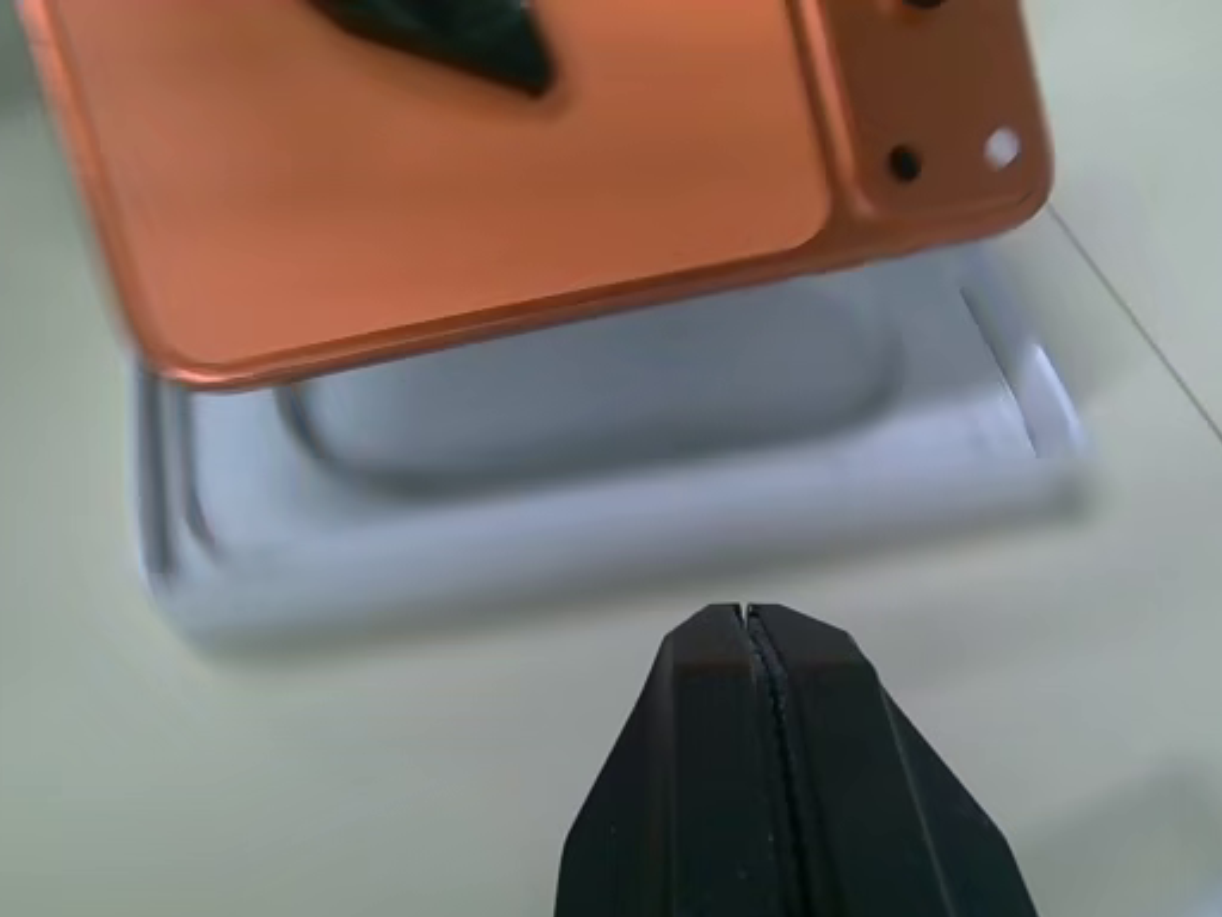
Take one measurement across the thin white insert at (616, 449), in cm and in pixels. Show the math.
Physical size ≈ 21.1 cm
Endpoints: (138, 517), (1062, 387)
Apparent size = √((1062 - 138)² + (517 - 387)²) = 933 px
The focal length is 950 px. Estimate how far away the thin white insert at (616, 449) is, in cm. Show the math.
Distance = focal length × physical size / apparent size = 950 × 21.1 / 933 = 21.5 cm
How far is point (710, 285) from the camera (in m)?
0.153
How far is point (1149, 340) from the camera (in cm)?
24.6
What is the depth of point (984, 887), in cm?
6.2
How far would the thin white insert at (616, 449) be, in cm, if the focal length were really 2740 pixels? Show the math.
Distance = focal length × physical size / apparent size = 2740 × 21.1 / 933 = 62.0 cm
